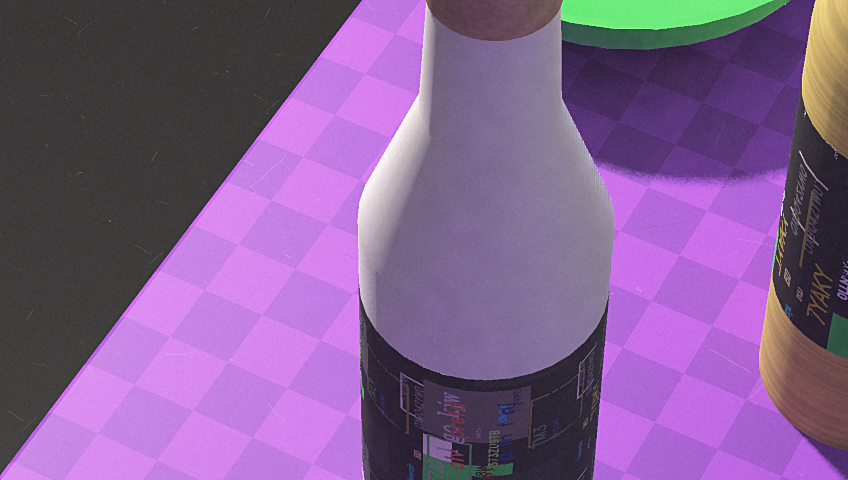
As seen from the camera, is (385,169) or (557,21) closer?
(557,21)

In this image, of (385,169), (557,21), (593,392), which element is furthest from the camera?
(593,392)

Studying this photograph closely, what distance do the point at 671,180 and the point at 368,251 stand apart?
0.710ft

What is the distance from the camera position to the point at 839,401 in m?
0.790

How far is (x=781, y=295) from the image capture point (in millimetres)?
784

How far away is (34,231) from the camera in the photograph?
2.076m

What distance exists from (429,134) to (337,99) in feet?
0.810

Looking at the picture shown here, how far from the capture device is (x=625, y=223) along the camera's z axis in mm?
856

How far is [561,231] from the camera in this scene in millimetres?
654

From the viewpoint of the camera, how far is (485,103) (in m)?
0.624

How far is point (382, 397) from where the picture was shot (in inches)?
27.67

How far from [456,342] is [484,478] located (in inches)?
2.12

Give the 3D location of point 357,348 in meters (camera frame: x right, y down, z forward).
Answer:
(-0.019, 0.031, 0.826)

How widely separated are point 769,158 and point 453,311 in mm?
238

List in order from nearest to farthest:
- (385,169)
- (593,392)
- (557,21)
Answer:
(557,21) < (385,169) < (593,392)

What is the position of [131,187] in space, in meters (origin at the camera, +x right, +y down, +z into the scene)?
(-0.212, -0.038, 2.102)

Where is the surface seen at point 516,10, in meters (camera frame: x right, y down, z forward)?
(0.019, -0.048, 0.603)

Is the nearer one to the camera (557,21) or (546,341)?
(557,21)

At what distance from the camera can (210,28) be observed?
220.3 cm

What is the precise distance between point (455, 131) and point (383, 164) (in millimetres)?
37

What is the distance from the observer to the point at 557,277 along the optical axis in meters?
0.658

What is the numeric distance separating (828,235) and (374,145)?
17.8cm
